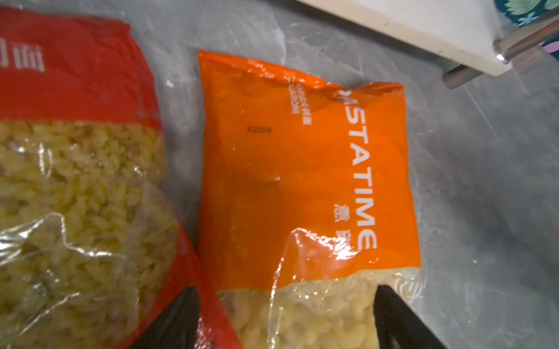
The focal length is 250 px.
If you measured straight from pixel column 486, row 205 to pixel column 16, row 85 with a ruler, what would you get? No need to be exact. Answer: 44 centimetres.
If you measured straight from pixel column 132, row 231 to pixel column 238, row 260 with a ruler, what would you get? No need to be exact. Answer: 6 centimetres.
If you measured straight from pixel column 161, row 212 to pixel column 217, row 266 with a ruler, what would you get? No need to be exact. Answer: 4 centimetres.
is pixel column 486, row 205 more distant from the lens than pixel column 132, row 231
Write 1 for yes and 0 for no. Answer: 1
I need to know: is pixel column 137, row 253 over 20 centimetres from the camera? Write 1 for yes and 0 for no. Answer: 0
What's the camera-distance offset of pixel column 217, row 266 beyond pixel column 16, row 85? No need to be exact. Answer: 5 centimetres.
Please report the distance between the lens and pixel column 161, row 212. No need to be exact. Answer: 14 centimetres.
